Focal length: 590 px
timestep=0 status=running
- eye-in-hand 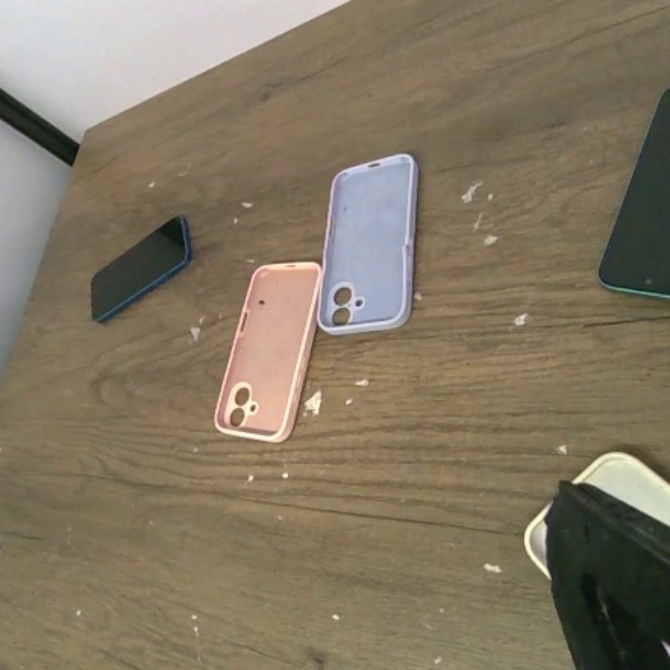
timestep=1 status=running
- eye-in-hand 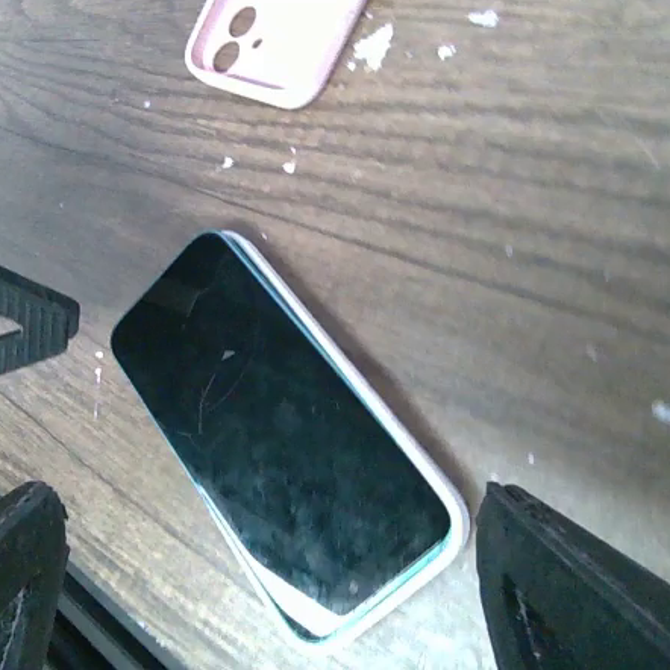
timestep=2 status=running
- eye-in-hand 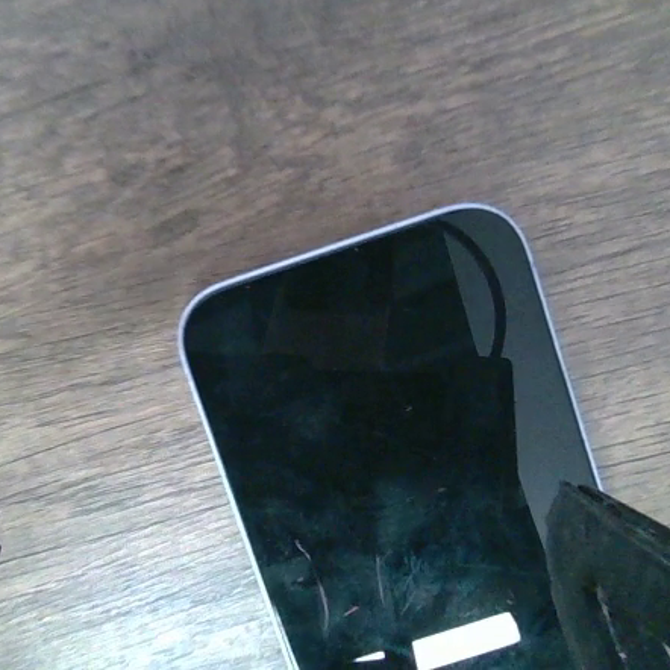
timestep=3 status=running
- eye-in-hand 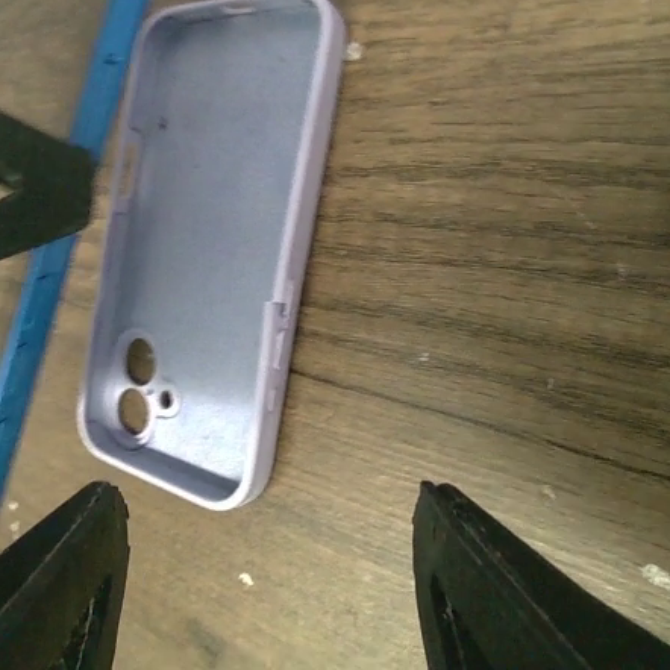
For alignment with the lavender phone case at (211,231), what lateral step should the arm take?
left: 0.8 in
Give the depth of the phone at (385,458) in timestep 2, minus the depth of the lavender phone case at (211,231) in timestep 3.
-2.7 in
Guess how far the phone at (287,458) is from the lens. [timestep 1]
8.3 in
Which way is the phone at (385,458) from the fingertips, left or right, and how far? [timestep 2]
right: 0.9 in
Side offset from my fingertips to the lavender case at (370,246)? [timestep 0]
right: 3.2 in
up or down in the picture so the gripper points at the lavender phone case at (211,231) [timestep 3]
up
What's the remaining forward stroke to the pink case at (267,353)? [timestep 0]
14.3 in
